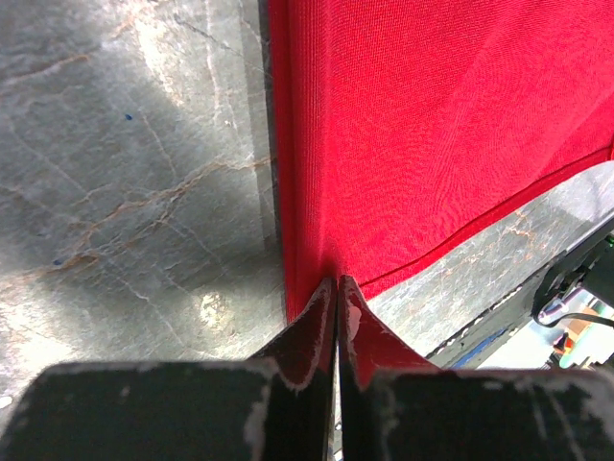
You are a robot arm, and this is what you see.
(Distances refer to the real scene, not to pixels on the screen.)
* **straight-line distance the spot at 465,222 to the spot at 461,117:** 0.07 m
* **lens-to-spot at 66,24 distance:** 0.07 m
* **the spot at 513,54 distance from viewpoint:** 0.14 m
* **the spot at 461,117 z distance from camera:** 0.14 m
